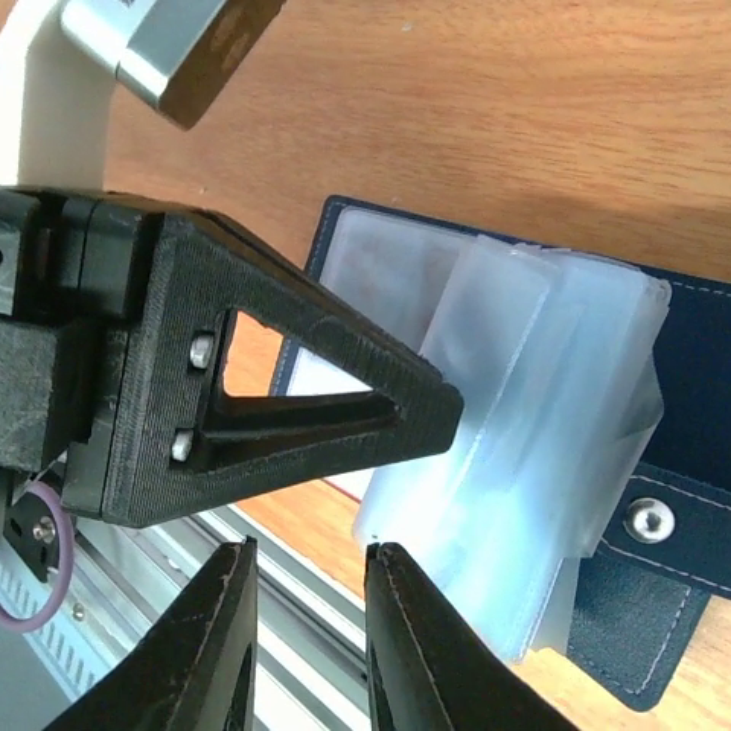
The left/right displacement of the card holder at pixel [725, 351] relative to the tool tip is 10 cm right.
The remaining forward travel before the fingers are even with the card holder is 6 cm.
